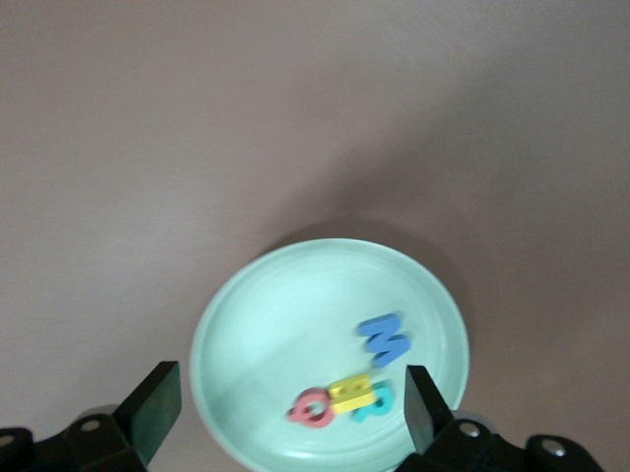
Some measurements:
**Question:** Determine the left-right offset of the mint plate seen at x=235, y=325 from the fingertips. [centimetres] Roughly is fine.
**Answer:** left 5

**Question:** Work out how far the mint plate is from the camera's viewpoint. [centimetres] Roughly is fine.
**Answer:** 28

